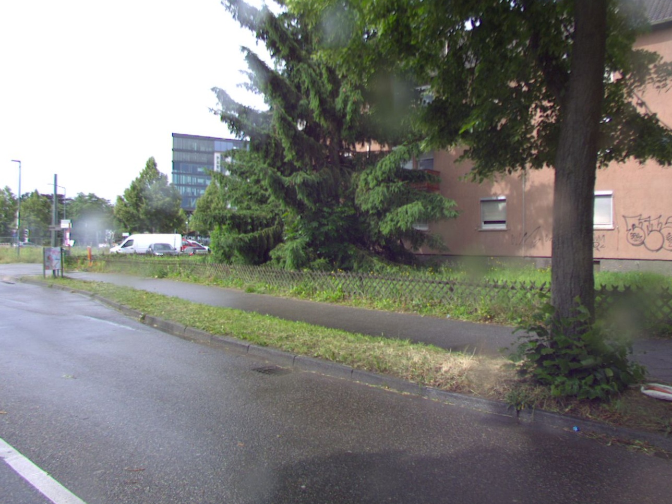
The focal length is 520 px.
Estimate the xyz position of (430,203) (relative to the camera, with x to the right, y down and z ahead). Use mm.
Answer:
(3472, -1751, 19005)

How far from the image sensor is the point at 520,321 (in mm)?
8896

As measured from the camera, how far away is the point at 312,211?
1786 centimetres

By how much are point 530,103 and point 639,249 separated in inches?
662

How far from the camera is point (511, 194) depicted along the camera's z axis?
22.3 metres

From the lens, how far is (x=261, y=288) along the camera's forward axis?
48.9ft

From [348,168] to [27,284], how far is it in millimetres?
13195

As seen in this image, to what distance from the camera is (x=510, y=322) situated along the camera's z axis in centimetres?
900

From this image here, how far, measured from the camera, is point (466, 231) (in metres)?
23.7

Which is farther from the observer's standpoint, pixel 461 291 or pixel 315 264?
pixel 315 264

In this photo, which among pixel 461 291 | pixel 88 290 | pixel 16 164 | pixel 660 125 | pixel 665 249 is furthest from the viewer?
pixel 16 164

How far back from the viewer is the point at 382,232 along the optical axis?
17.8 meters

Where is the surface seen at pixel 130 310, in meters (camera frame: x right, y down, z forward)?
(-4.44, 1.21, 11.36)

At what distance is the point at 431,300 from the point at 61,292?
41.3ft

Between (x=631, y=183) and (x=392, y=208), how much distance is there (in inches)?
354

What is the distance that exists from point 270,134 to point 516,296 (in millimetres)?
11508

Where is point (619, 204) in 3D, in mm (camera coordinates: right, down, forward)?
(10705, -1741, 19494)

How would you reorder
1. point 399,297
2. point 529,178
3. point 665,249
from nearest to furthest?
point 399,297 < point 665,249 < point 529,178

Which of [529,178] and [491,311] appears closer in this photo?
[491,311]

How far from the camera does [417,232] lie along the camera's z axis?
20.2 m

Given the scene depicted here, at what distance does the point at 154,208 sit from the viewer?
80172 millimetres

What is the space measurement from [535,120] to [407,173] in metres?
15.4

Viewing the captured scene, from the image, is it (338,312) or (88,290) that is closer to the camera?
(338,312)
